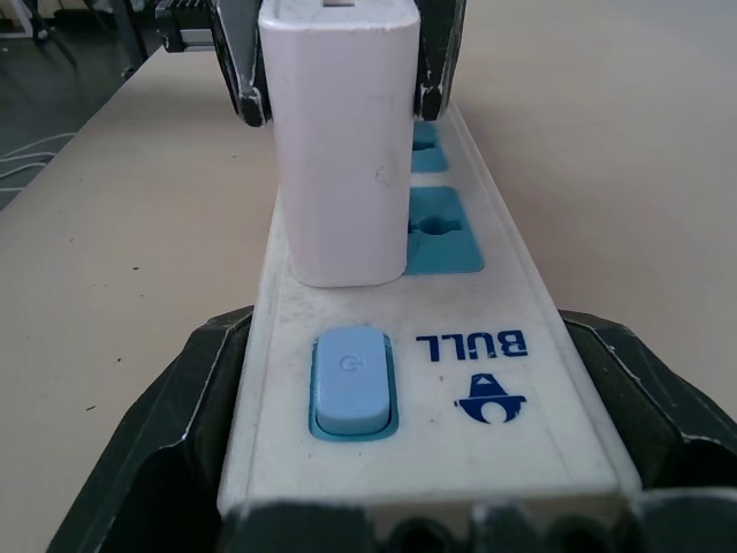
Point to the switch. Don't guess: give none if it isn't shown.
(351,381)
